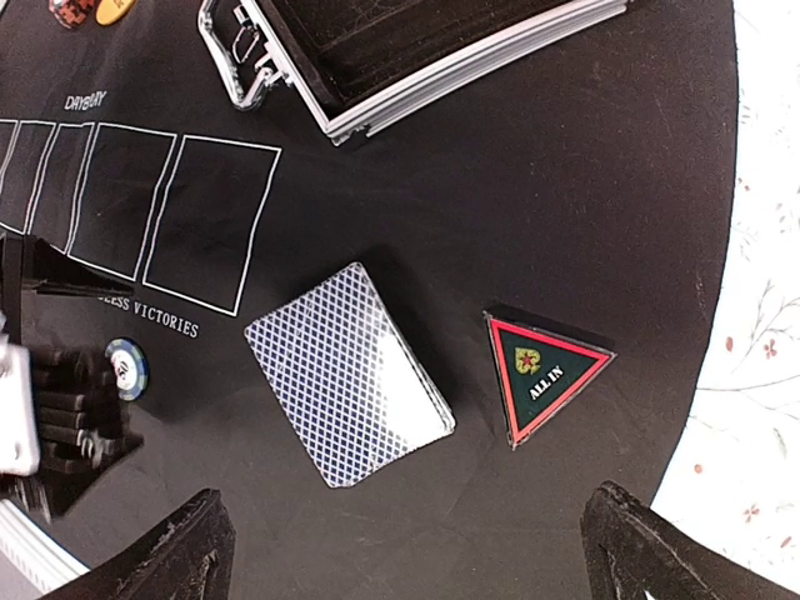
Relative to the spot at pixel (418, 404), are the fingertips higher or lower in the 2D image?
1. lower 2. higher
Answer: 1. lower
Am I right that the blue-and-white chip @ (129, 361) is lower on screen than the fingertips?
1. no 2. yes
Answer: 1. no
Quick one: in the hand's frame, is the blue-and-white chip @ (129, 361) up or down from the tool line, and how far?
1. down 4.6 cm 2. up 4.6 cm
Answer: 1. down 4.6 cm
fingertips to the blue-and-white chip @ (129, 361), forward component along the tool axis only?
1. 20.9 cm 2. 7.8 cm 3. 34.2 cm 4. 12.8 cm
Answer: 4. 12.8 cm
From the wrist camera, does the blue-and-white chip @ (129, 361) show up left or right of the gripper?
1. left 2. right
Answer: 1. left
